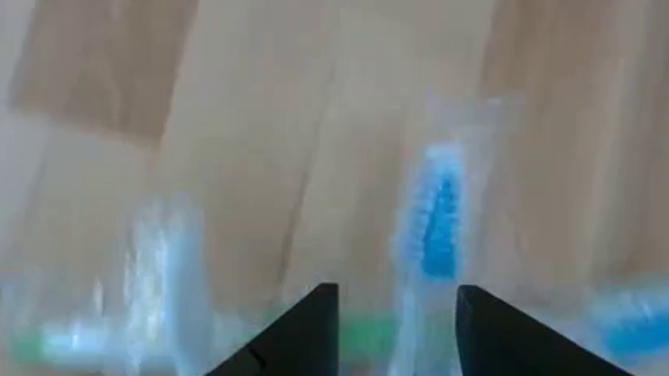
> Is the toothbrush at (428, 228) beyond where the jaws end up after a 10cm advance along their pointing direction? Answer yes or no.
No
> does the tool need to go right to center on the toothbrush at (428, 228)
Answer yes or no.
Yes
